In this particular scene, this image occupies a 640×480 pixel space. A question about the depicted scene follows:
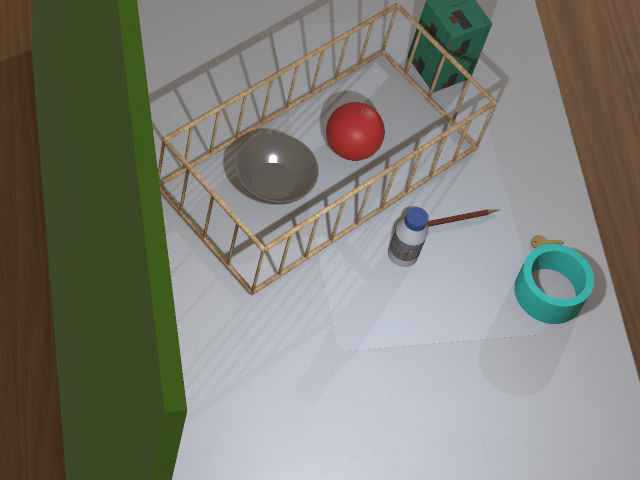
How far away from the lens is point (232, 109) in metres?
2.403

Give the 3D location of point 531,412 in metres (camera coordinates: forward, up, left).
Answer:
(2.223, -0.225, -0.276)

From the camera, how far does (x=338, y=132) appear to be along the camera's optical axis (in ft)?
7.670

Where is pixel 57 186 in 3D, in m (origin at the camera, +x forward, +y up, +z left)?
(2.708, 0.085, 0.417)

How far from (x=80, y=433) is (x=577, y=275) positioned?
0.744 meters

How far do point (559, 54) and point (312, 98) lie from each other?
114.4 centimetres

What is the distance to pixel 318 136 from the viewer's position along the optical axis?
2403 mm

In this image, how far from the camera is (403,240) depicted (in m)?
2.261

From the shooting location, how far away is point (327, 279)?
2279 mm

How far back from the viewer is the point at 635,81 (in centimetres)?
344.8

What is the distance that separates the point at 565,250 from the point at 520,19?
0.444m

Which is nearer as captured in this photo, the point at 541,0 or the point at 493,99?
the point at 493,99

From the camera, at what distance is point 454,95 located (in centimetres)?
248.3

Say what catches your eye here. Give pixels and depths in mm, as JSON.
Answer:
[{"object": "bottle", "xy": [409, 237], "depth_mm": 2253}, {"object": "pen", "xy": [460, 217], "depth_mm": 2360}]

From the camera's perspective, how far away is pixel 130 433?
1.792m

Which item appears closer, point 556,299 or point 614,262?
point 556,299

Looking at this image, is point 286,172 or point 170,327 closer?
point 170,327

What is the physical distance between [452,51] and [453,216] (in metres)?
0.238
